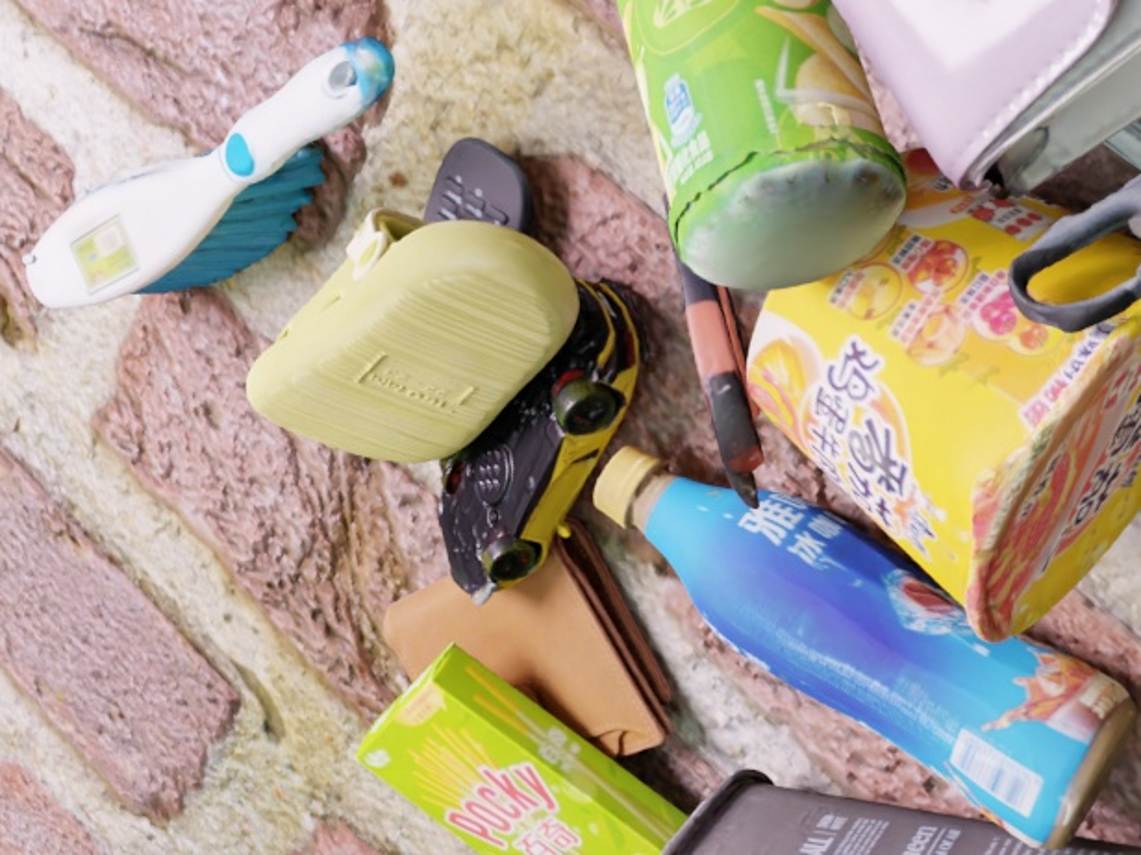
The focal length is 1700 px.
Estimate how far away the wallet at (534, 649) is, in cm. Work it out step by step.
Edges: (554, 543), (651, 750)
Real size ~ 10.3 cm
Apparent size = sqrt((651 - 554)**2 + (750 - 543)**2) = 229 px
Depth = focal length * real size / apparent size = 1700 * 10.3 / 229 = 76.5 cm
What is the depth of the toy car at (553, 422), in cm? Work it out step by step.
Edges: (638, 320), (451, 573)
Real size ~ 13.3 cm
Apparent size = sqrt((638 - 451)**2 + (573 - 320)**2) = 315 px
Depth = focal length * real size / apparent size = 1700 * 13.3 / 315 = 71.8 cm
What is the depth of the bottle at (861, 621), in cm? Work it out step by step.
Edges: (595, 481), (1103, 781)
Real size ~ 22.4 cm
Apparent size = sqrt((1103 - 595)**2 + (781 - 481)**2) = 590 px
Depth = focal length * real size / apparent size = 1700 * 22.4 / 590 = 64.5 cm
